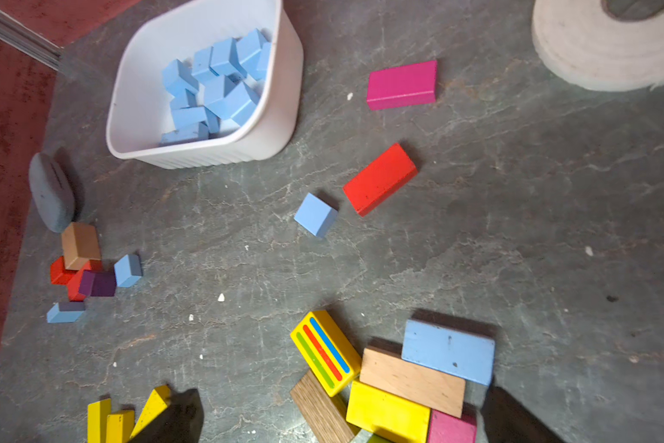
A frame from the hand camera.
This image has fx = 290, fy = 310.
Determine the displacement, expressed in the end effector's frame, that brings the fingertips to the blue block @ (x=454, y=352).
right by 80 millimeters, down by 66 millimeters, forward by 88 millimeters
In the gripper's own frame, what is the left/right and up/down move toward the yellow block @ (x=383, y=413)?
right by 32 millimeters, down by 113 millimeters
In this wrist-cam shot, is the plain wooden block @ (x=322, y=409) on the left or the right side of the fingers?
left
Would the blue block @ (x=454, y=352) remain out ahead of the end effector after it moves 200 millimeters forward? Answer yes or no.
no
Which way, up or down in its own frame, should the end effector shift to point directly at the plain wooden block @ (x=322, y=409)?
down
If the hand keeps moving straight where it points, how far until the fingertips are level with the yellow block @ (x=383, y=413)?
78 millimeters
